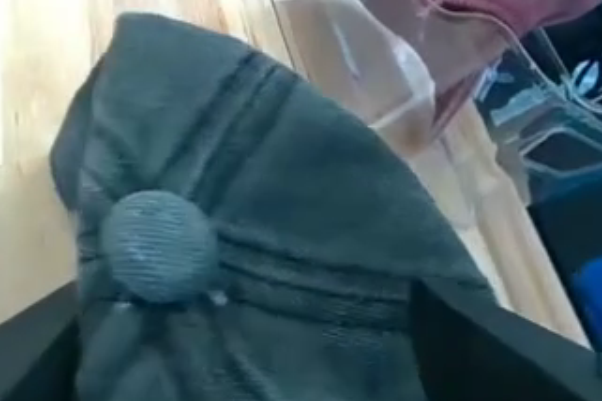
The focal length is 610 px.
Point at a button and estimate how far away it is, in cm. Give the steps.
Location: (158, 240)
Opposite edges: (104, 248), (216, 248)
Apparent span = 216 − 104 = 112 px
Actual span ≈ 1.7 cm
Depth = focal length × actual span ÷ apparent span = 610 × 1.7 ÷ 112 = 9.3 cm
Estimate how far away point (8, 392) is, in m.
0.065
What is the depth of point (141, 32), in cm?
11.9
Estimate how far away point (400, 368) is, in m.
0.101
